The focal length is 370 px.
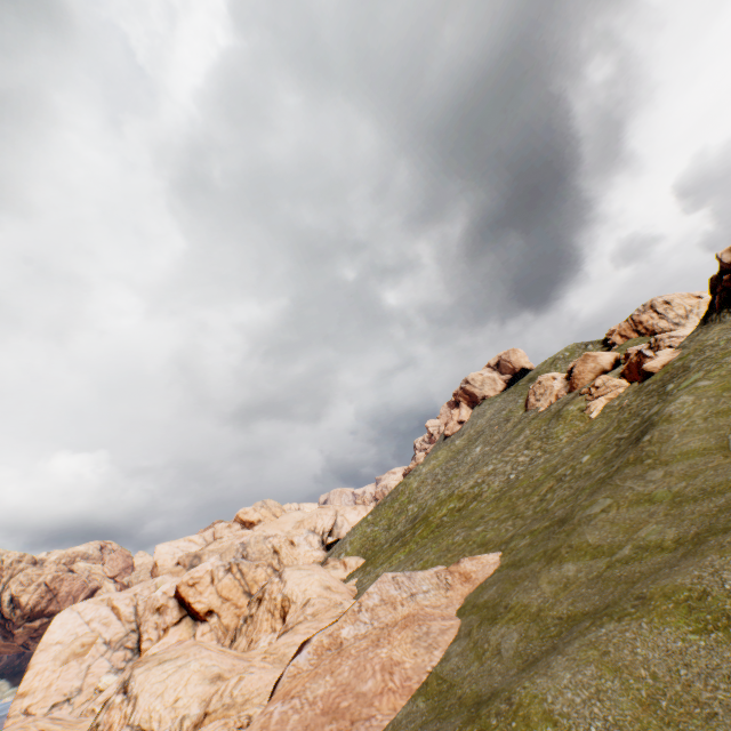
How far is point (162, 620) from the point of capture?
6531 cm

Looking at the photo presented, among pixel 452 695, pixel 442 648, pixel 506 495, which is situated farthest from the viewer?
pixel 506 495

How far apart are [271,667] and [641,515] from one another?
1714cm

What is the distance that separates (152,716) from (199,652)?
3.76 m

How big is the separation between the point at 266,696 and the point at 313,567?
23.3m

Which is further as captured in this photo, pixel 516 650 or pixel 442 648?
pixel 442 648

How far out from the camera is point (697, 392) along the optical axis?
18641 mm

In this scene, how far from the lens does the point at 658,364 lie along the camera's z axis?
30.4m

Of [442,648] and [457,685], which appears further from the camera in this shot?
[442,648]

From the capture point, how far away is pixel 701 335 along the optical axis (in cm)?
2989

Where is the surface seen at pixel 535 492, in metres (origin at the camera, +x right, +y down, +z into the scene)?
(13.49, 10.13, 29.06)

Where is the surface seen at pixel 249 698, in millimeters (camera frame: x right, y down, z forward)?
(-4830, 13870, 15227)

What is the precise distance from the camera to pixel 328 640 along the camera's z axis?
1429cm

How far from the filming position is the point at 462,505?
156 feet

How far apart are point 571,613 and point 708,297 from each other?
87.8 m

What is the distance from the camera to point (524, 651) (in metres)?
8.38

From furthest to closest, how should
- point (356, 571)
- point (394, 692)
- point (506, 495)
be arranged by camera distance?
point (356, 571) → point (506, 495) → point (394, 692)

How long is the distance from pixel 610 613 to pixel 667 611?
112cm

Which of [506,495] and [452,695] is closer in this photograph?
[452,695]

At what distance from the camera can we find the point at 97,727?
20.3 m

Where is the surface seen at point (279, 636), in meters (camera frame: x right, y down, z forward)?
(-5.30, 16.66, 22.45)

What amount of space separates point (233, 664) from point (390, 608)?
45.7 ft

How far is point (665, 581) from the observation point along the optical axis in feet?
21.7
